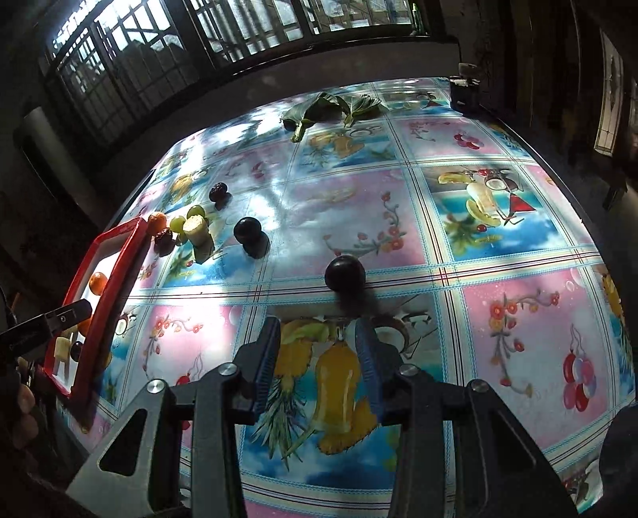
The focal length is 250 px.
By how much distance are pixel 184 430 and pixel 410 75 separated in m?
1.488

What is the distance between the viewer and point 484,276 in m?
0.148

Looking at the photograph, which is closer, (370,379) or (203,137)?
(370,379)

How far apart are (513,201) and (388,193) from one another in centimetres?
13.2

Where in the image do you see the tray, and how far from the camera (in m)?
[116, 274], 0.250 m

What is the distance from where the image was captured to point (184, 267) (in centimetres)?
24.8

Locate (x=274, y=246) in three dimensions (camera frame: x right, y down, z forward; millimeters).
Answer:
(-38, -15, 225)

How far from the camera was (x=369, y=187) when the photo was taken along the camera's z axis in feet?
0.786

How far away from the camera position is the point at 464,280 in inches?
5.99

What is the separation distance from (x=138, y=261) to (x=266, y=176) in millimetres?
226

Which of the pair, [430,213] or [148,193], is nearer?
[430,213]

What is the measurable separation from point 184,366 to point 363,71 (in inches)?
53.28

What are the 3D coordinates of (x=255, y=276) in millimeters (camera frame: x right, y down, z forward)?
(-52, 12, 210)

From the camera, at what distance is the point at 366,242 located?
199 millimetres

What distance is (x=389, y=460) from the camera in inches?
3.90

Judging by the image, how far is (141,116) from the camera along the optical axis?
46.48 inches

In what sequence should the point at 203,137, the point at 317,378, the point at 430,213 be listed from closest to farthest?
the point at 317,378, the point at 430,213, the point at 203,137

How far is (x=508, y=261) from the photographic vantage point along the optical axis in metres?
0.147
